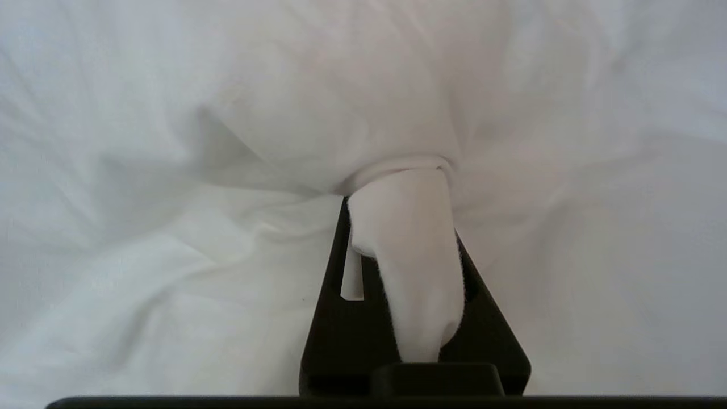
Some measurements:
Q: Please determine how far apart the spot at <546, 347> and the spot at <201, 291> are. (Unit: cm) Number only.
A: 18.4
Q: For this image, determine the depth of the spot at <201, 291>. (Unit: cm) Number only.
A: 18.1
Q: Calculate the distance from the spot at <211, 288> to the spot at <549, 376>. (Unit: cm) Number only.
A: 18.1
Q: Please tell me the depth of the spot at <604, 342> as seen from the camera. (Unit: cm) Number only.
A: 19.5
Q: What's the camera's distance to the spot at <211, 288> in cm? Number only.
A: 18.2
